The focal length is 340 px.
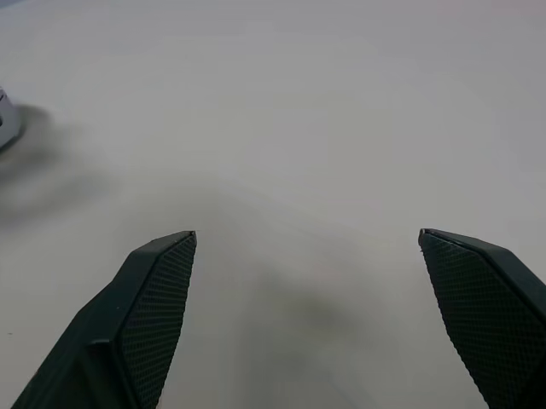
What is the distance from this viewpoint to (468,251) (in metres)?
0.078

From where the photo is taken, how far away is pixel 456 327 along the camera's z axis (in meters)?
0.082

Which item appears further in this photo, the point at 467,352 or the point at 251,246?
the point at 251,246

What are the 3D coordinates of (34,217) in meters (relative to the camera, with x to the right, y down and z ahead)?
(-0.140, 0.007, 0.199)

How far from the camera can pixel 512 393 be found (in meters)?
0.064

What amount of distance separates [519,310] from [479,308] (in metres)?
0.011

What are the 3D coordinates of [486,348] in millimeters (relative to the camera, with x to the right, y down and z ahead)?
(47, 31, 71)

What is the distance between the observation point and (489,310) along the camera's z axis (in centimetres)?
7.0

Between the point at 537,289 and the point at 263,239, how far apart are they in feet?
0.393

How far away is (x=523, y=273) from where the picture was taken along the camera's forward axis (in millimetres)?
69

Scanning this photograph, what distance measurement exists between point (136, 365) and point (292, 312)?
88 mm

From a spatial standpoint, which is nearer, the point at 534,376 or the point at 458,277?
the point at 534,376

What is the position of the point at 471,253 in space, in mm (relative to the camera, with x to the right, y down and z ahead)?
(47, 11, 77)

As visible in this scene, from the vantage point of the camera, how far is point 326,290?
0.147 meters

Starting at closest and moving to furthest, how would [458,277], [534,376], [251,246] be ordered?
[534,376], [458,277], [251,246]

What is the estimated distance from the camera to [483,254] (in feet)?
0.244

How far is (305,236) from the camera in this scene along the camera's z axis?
169mm

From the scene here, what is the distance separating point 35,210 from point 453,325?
8.89 inches

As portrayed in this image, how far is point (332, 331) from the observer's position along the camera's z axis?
0.440ft

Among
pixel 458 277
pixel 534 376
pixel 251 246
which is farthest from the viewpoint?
pixel 251 246
